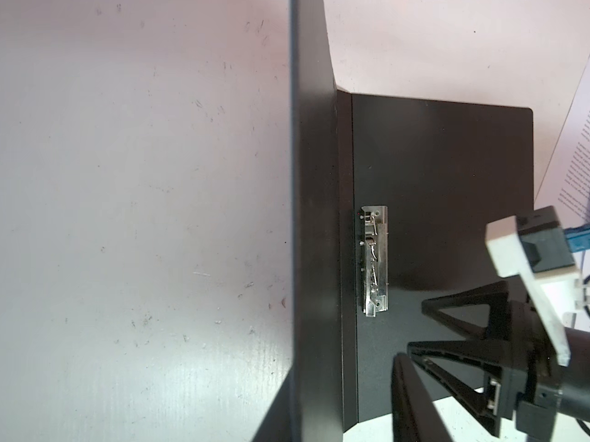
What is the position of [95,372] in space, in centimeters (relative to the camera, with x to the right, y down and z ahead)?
(-14.9, 10.7, 27.3)

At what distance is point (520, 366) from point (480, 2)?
344 millimetres

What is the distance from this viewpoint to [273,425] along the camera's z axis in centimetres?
7.2

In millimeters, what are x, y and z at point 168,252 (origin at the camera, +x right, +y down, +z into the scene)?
(-99, 23, 273)

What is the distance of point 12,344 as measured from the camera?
263 millimetres

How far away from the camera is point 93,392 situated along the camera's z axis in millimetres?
274

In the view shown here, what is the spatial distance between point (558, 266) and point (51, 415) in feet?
1.21

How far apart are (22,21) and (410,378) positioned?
1.067 feet

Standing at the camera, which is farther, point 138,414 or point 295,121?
point 138,414

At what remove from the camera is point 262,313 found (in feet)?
0.95

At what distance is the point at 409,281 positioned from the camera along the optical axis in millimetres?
309

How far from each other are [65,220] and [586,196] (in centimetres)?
55.6

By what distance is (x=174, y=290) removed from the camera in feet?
0.91

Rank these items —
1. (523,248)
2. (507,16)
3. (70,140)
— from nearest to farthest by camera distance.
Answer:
(523,248) → (70,140) → (507,16)

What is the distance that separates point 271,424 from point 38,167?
267 mm

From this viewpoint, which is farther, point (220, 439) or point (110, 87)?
point (220, 439)

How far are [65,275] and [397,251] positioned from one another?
10.82 inches

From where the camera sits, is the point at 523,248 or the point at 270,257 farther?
the point at 270,257

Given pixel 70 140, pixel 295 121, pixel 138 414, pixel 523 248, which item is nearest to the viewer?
pixel 295 121

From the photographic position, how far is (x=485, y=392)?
21.1cm

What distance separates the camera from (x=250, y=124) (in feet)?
0.90

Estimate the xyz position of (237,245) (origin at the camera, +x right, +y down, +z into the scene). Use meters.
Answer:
(-0.047, 0.019, 0.281)

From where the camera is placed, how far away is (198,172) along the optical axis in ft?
0.89
